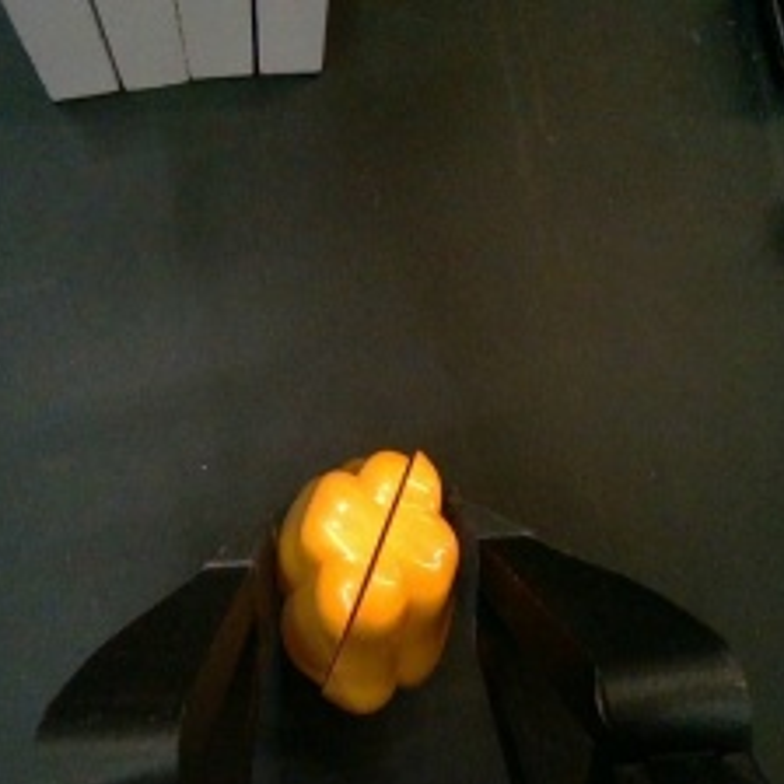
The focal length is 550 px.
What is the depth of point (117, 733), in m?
0.070
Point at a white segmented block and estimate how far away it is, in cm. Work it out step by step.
Pixel: (61, 40)
Opposite edges: (34, 55), (99, 31)
Size in pixels = sqrt((99 - 34)**2 + (55 - 31)**2) = 69 px
Actual size ~ 2.1 cm
Depth = focal length * actual size / size in pixels = 550 * 2.1 / 69 = 16.7 cm
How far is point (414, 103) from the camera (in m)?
0.191
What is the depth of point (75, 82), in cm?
17.4
